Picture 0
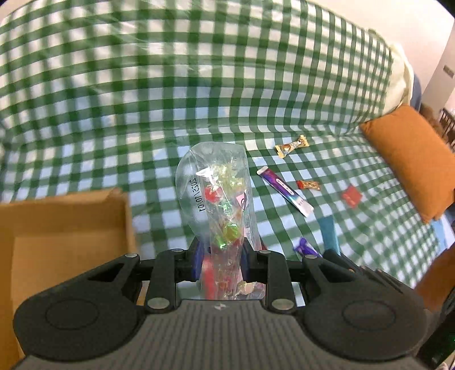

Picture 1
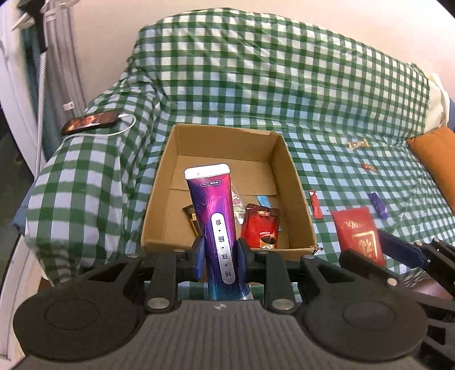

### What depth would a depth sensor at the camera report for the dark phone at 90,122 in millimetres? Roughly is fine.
~440 mm

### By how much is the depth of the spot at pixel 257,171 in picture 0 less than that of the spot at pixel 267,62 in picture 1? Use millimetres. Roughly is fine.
147 mm

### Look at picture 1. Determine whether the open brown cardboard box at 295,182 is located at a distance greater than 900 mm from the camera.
no

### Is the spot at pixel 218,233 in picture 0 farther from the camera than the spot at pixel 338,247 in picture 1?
no

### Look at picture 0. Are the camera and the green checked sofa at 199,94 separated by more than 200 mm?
yes

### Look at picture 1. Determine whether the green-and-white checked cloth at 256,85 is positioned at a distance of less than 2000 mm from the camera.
yes

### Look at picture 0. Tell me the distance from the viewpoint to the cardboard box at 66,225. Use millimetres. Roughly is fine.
~286 mm

